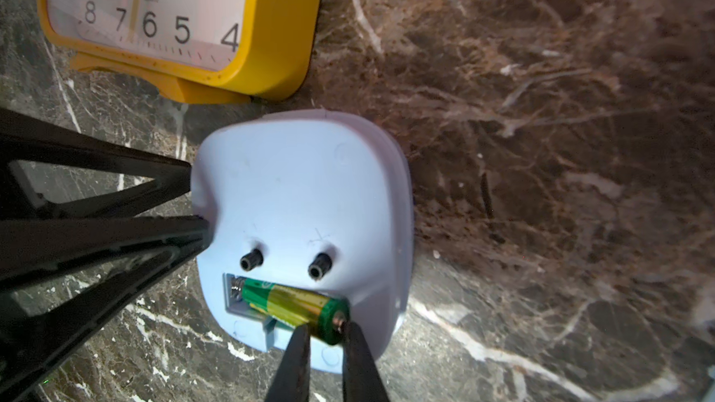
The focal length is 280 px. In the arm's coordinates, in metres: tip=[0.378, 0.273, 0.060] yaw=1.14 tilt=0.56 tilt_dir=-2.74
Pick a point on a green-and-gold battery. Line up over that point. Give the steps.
Green-and-gold battery: at (295, 306)
Spot straight below the gripper: (325, 337)
Error right in the picture ≈ -0.011 m
Error up in the picture ≈ 0.008 m
Picture right, in the arm's axes = (cos(yaw), sin(yaw)) = (cos(1.14), sin(1.14)) = (0.418, 0.909)
Picture up, in the arm's axes = (-sin(yaw), cos(yaw)) = (-0.909, 0.418)
Move = error right · picture right + error up · picture up = -0.011 · (0.418, 0.909) + 0.008 · (-0.909, 0.418) = (-0.012, -0.007) m
Goal = tip + move = (0.378, 0.273) + (-0.012, -0.007) = (0.366, 0.266) m
Length of the move = √((-0.012)² + (-0.007)²) = 0.014 m
Already lined up (within 0.02 m)? 0.014 < 0.02, so yes
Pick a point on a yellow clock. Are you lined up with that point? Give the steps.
Yellow clock: at (183, 5)
Spot straight below the gripper: (325, 337)
Error right in the picture ≈ -0.074 m
Error up in the picture ≈ 0.119 m
Picture right, in the arm's axes = (cos(yaw), sin(yaw)) = (cos(1.14), sin(1.14)) = (0.418, 0.909)
Picture up, in the arm's axes = (-sin(yaw), cos(yaw)) = (-0.909, 0.418)
Move = error right · picture right + error up · picture up = -0.074 · (0.418, 0.909) + 0.119 · (-0.909, 0.418) = (-0.139, -0.018) m
Goal = tip + move = (0.378, 0.273) + (-0.139, -0.018) = (0.239, 0.255) m
Length of the move = √((-0.139)² + (-0.018)²) = 0.140 m
Lined up (within 0.02 m)? 0.140 ≥ 0.02, so no
